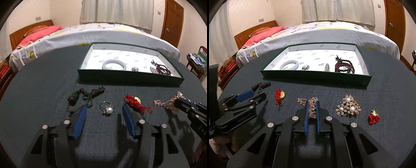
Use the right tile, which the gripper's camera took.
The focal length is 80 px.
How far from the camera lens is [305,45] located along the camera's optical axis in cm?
34.3

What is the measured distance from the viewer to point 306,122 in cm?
7.6

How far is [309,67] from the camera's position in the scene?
0.25 metres

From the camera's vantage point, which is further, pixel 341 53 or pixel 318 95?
pixel 341 53

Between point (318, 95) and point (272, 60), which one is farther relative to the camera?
point (272, 60)

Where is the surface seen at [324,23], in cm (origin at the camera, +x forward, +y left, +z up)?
(106.2, -20.2, 102.4)

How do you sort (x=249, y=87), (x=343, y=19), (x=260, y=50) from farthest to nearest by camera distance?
(x=343, y=19) → (x=260, y=50) → (x=249, y=87)

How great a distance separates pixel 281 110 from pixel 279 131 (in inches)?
4.12

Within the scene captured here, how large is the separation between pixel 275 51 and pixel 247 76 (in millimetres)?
303

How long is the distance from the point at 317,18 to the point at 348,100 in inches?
75.81

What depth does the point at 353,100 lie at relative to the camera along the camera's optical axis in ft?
0.44

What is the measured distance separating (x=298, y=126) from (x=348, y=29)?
0.54m

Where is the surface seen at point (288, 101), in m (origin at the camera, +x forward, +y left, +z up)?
(0.171, 0.052, -0.041)

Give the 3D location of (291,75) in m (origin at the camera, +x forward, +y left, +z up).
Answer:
(0.203, 0.055, 0.021)

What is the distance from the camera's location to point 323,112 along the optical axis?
0.09 metres

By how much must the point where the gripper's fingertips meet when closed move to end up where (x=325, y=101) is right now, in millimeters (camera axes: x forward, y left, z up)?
(30, -25, 0)

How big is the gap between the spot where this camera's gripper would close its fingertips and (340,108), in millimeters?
51

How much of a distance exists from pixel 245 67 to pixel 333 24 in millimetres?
987

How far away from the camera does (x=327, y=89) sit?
0.586ft

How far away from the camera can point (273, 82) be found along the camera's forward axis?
9.00 inches

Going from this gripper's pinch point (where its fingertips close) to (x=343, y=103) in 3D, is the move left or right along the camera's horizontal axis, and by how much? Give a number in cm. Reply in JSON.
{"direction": "right", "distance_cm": 5.6}

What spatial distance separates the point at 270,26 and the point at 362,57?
2268mm

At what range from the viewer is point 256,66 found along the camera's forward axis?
1.199 ft

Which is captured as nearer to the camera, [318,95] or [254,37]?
[318,95]

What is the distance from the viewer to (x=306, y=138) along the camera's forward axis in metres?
0.11

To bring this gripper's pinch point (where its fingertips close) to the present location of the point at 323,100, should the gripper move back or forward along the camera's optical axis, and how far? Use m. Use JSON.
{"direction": "forward", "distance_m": 0.031}

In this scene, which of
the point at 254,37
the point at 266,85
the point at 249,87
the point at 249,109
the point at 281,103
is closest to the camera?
the point at 249,109
